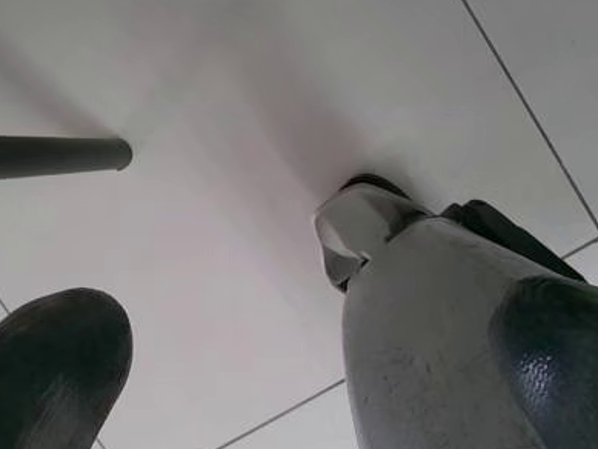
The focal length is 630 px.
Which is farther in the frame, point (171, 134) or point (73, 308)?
point (171, 134)

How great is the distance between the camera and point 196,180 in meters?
0.608

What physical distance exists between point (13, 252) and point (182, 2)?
11.93 inches

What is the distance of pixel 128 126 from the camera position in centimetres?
60.5

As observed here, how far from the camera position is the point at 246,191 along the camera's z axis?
0.607m

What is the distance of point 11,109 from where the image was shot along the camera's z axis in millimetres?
611

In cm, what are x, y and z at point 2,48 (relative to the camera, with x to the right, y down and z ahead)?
(-28.6, -17.0, 60.0)

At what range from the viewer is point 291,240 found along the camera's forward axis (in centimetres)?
62.0

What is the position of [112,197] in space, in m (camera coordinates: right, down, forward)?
(-0.184, -0.026, 0.615)

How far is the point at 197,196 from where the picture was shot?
0.610m

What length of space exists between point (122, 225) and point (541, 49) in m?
0.423

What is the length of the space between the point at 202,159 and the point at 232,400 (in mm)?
249

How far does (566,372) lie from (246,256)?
0.549 metres

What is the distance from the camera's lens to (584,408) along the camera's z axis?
0.078 meters

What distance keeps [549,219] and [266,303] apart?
0.918 feet

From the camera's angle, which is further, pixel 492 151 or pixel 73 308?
pixel 492 151

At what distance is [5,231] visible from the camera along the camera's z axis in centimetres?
62.9

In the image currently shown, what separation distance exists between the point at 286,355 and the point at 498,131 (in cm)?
29.5

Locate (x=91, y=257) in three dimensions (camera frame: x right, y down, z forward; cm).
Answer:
(-21.1, 3.4, 62.5)

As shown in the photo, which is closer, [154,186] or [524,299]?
[524,299]

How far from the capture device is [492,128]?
0.595m
